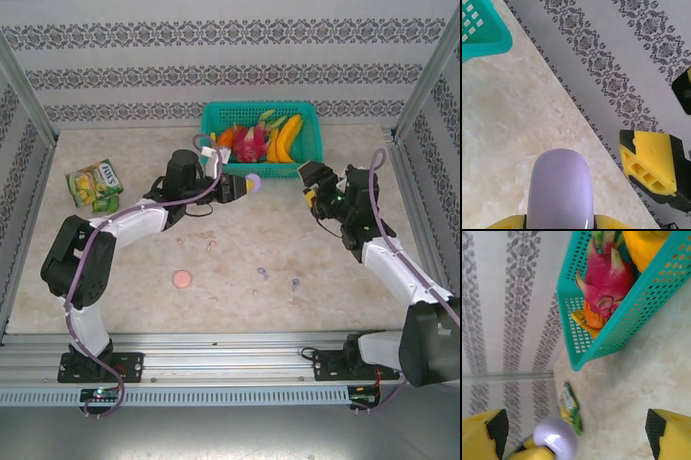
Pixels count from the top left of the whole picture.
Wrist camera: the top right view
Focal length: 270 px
the purple case @ <560, 193> range from camera: 0.074m
the spot at <570, 214> or the spot at <504, 55> farther away: the spot at <504, 55>
the spot at <476, 32>-the spot at <560, 53> closer to camera: the spot at <476, 32>
camera depth of the spot at <594, 92>: 0.665m
the spot at <605, 138>-the spot at <642, 37> closer to camera: the spot at <642, 37>
the spot at <605, 138> to the purple case @ <560, 193> straight line: 0.617m
